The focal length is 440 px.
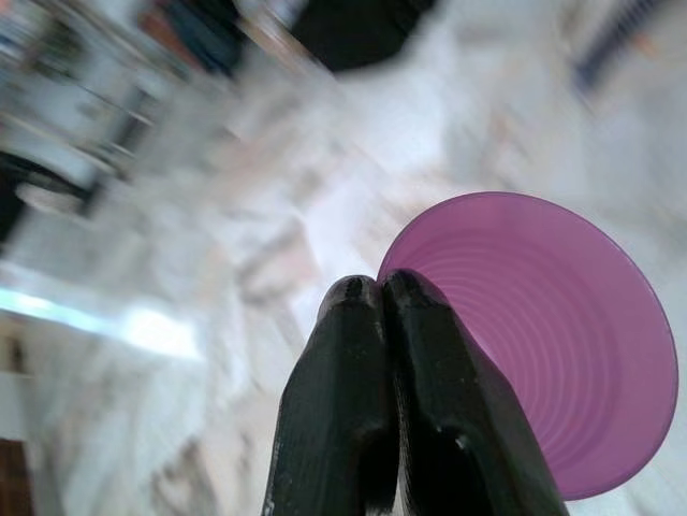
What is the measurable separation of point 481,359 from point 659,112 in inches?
40.02

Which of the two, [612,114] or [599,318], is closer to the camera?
[599,318]

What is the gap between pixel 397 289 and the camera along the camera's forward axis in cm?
8.2

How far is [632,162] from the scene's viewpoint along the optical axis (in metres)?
0.843

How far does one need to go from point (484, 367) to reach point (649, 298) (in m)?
0.069

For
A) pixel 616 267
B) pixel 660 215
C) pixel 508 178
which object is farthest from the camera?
pixel 508 178

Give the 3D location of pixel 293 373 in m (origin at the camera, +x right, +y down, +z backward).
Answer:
(-0.009, 0.018, -0.069)

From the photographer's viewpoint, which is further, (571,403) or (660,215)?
(660,215)

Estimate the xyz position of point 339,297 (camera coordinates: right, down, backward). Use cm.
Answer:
(-0.1, 0.7, -7.8)

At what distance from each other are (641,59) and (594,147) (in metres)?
0.207

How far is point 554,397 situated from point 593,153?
90.6cm

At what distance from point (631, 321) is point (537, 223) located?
0.115 ft

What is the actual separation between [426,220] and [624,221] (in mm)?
857

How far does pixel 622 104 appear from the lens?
882mm

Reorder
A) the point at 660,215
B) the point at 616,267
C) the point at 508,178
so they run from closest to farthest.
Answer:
1. the point at 616,267
2. the point at 660,215
3. the point at 508,178

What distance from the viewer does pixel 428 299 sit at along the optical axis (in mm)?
77

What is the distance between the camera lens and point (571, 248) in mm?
122

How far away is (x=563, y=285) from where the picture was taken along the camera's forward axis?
130 millimetres

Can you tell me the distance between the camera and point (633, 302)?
108mm

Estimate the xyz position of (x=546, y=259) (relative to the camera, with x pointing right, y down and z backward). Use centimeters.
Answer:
(6.0, 0.1, -13.1)

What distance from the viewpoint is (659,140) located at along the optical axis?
0.831 metres

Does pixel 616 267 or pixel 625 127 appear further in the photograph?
pixel 625 127

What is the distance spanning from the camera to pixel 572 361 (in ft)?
0.426
